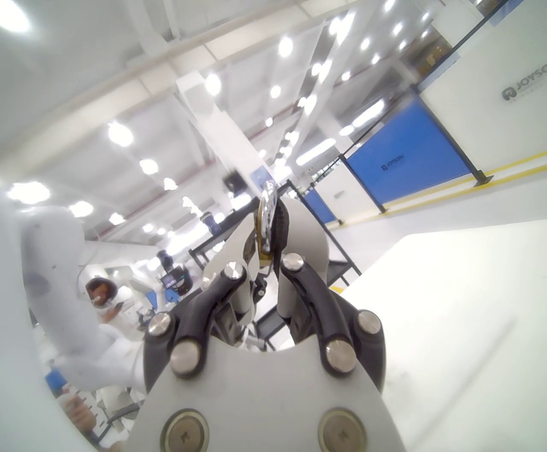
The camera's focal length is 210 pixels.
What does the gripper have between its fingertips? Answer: A small, shiny metallic object
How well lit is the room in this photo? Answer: Brightly lit by ceiling lights
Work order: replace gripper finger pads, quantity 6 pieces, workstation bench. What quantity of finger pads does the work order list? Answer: 6 pieces
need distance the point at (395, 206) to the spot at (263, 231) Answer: 11.7 feet
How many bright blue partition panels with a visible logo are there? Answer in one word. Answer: One
